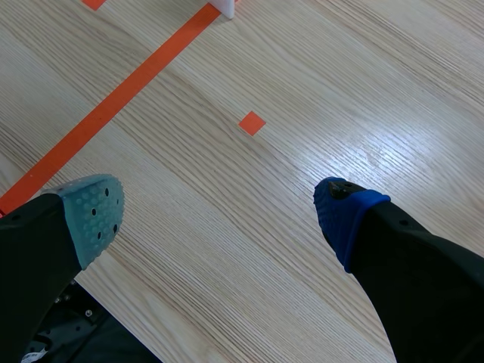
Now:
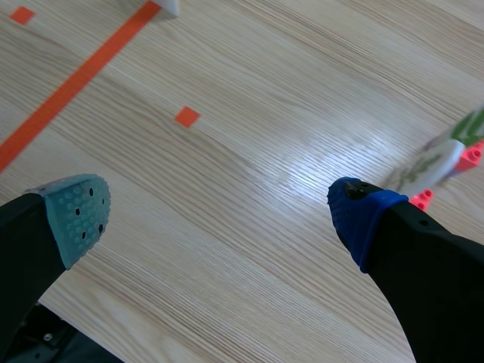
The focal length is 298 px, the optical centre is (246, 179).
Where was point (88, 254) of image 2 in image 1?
[143, 256]
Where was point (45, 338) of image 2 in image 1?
[86, 314]
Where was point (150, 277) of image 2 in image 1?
[201, 288]
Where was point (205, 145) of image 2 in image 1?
[268, 156]
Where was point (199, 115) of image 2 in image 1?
[264, 122]
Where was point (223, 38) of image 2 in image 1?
[296, 38]
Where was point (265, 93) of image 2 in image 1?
[337, 104]
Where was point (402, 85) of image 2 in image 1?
out of view
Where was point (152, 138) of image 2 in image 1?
[214, 143]
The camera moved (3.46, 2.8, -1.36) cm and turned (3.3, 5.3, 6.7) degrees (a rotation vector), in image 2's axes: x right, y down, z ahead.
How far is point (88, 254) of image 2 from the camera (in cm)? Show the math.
In image 1: (143, 256)
Lens distortion: small
Without the rotation = (143, 256) rotated by (-3.3, -5.3, -6.7) degrees = (120, 292)
Parallax in y = 292 - 254 = 38 px
Pixels from centre = 292 - 179 = 113 px
Depth = (focal length * move down - pixels from centre * move ahead) / parallax = (298 * 2.8 - 113 * (-1.36)) / 38 = (834.4 - (-153.68)) / 38 = 988.08 / 38 = 26.0 cm
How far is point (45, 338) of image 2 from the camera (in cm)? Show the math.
In image 1: (86, 314)
Lens distortion: small
Without the rotation = (86, 314) rotated by (-3.3, -5.3, -6.7) degrees = (63, 365)
Parallax in y = 365 - 338 = 27 px
Pixels from centre = 365 - 179 = 186 px
Depth = (focal length * move down - pixels from centre * move ahead) / parallax = (298 * 2.8 - 186 * (-1.36)) / 27 = (834.4 - (-252.96)) / 27 = 1087.36 / 27 = 40.3 cm
